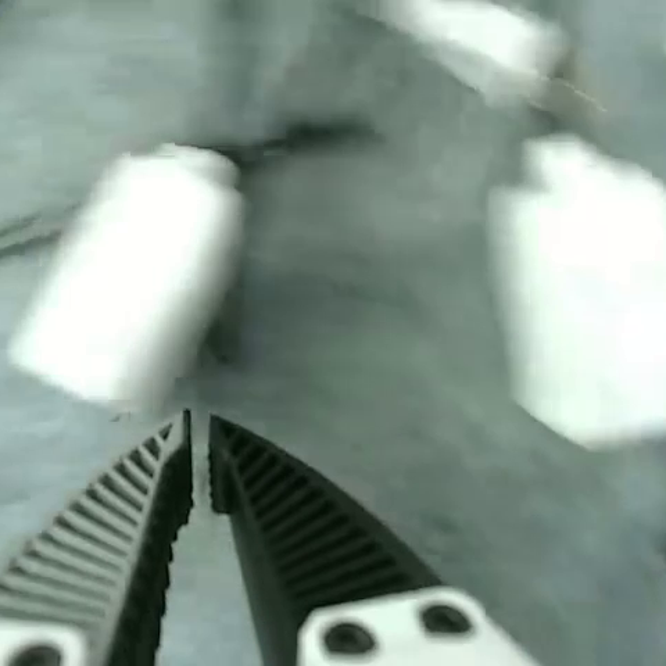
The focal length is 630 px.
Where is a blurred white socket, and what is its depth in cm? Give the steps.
Pixel: (132, 278)
Edge pixels: (79, 396), (199, 150)
Apparent size = sqrt((199 - 79)^2 + (396 - 150)^2) = 274 px
Actual size ≈ 5.6 cm
Distance from the camera = focal length * actual size / apparent size = 630 * 5.6 / 274 = 12.9 cm
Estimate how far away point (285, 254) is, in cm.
14.6
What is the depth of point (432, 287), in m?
0.146
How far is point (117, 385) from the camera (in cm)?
11.7
